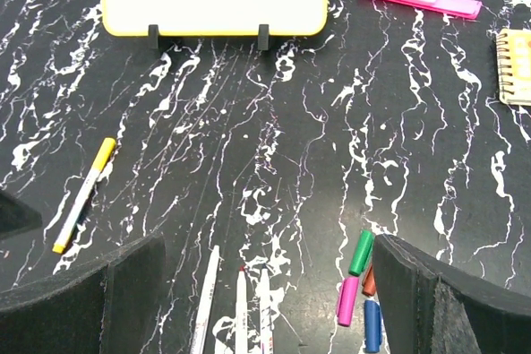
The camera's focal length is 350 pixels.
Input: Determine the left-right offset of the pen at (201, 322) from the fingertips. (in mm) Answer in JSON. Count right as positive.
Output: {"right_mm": -68}
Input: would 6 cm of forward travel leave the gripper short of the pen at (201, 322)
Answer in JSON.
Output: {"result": false}
